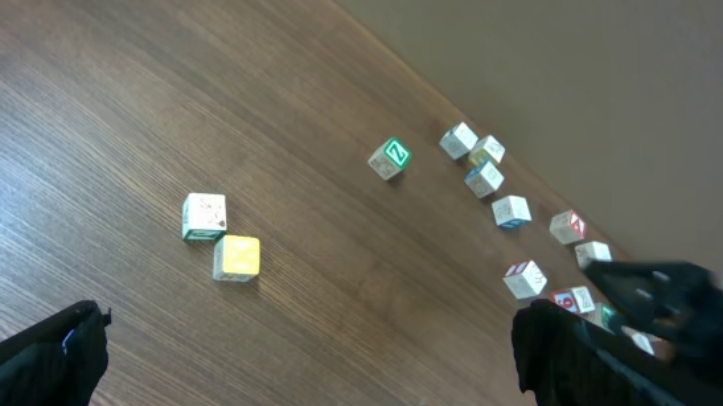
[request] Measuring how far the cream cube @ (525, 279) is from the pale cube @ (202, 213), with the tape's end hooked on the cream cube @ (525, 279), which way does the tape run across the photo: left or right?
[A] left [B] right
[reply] A
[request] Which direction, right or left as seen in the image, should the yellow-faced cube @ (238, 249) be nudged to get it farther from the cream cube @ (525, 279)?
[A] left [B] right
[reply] A
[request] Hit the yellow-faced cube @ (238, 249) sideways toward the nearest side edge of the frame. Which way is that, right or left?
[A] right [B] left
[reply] B
